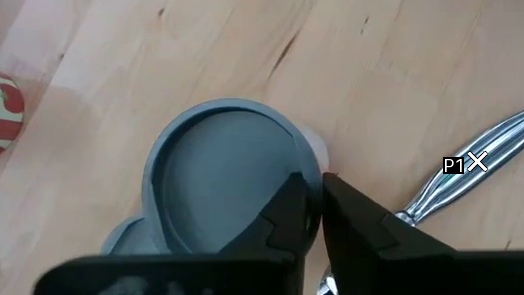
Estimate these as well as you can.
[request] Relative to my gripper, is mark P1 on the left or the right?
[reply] right
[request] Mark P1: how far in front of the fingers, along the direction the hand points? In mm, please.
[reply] 61 mm
